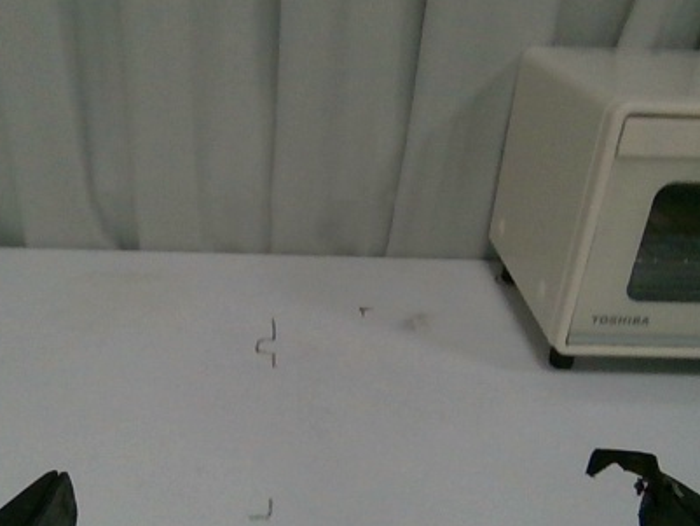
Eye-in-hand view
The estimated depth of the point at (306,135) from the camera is 63.1 centimeters.
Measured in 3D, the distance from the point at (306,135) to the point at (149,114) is 14.0 centimeters.
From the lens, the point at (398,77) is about 61.3 centimeters away.
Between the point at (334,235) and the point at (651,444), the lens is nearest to the point at (651,444).
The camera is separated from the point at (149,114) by 61.3 centimeters.
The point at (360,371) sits 54.8 centimeters from the camera.
